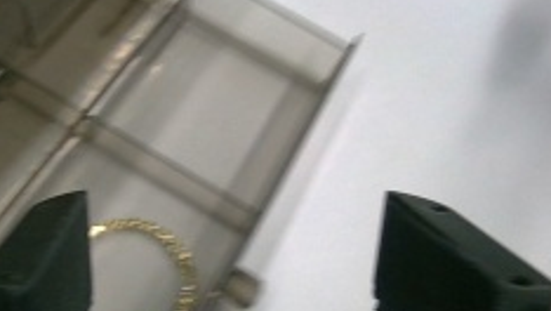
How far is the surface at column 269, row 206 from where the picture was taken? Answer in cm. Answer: Somewhere near 18.9 centimeters.
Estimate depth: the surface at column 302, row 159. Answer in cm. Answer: Depth: 20.5 centimeters.
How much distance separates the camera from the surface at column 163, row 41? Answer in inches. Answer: Somewhere near 8.4 inches.
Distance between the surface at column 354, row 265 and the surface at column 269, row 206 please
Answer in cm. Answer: Around 3.7 centimeters.
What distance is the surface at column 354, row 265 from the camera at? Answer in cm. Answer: Roughly 19.0 centimeters.
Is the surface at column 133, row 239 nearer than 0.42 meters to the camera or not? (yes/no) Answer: Yes
